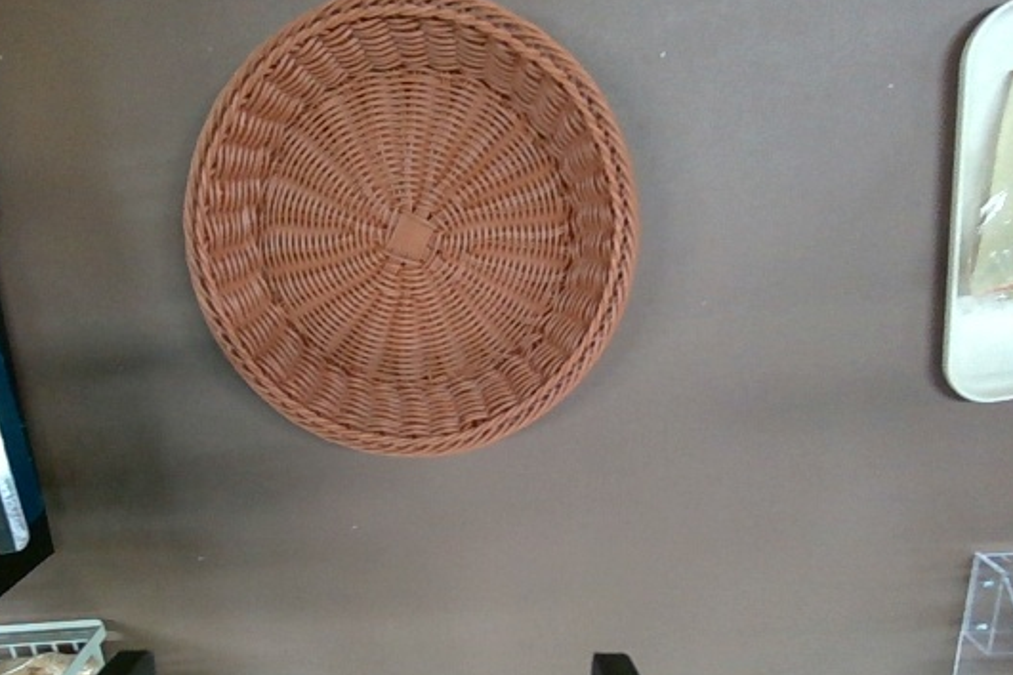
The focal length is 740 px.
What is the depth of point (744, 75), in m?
0.484
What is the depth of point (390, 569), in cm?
61.7
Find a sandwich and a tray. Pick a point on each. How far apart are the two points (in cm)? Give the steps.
Sandwich: pixel (1010, 229), depth ≈ 50.0 cm
Tray: pixel (987, 365), depth ≈ 53.4 cm
Difference across the image ≈ 9.0 cm
Depth difference = 53.4 - 50.0 = 3.4 cm
Total distance = √(difference across the image² + depth difference²) = √(9.0² + 3.4²) = 9.6 cm
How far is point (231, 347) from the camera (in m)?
0.507
